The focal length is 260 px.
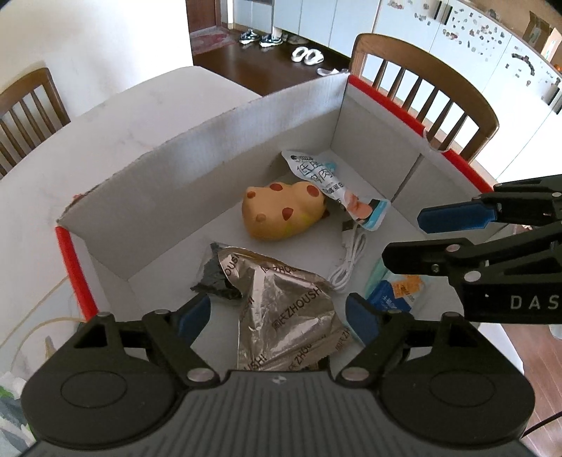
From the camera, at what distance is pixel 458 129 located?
532 mm

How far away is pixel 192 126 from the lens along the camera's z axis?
0.312 m

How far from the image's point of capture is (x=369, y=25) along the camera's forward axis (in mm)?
1270

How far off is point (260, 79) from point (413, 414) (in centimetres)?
197.5

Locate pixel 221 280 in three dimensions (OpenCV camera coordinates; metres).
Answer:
(-0.046, 0.036, 0.197)

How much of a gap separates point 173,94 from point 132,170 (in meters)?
0.281

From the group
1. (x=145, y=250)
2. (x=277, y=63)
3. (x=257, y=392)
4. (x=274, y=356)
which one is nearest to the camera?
(x=257, y=392)

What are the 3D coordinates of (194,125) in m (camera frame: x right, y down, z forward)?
(-0.115, -0.143, 0.312)

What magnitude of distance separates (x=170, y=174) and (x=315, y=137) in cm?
16.0

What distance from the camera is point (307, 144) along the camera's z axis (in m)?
0.265

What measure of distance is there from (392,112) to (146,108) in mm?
339

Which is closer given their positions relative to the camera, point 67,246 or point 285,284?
point 67,246

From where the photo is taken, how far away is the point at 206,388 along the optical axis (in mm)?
54

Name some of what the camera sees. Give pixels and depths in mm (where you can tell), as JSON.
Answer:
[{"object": "crumpled silver foil packet", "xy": [281, 309], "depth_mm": 168}, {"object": "white cable", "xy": [348, 264]}, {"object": "white snack pouch", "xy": [334, 186], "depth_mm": 227}, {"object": "white cardboard box", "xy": [211, 148], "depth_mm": 181}, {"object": "pale table", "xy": [105, 116], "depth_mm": 321}]

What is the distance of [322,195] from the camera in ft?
0.741

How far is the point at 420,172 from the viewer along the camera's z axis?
0.714ft

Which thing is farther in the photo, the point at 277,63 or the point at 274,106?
the point at 277,63

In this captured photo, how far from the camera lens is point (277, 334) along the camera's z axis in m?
0.162
